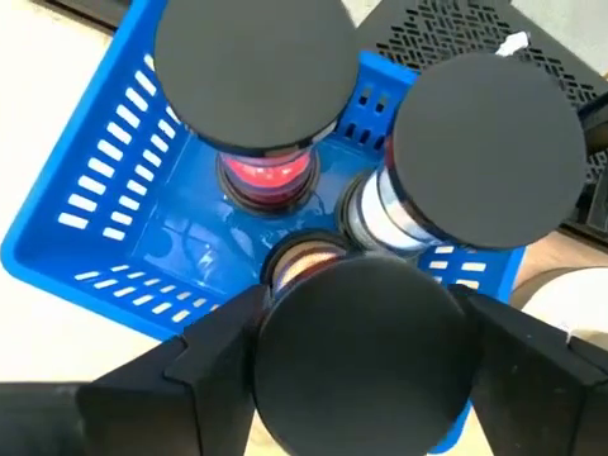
### To separate the round black disc near (488, 145) from the dark disc near (257, 56) by inserting the gripper between them, on which side of the dark disc near (257, 56) does it enter in the image, left or right?
right

### To swap the dark disc near (257, 56) and the round black disc near (488, 145), which way should someone at the camera slide the dark disc near (257, 56), left or right?
right

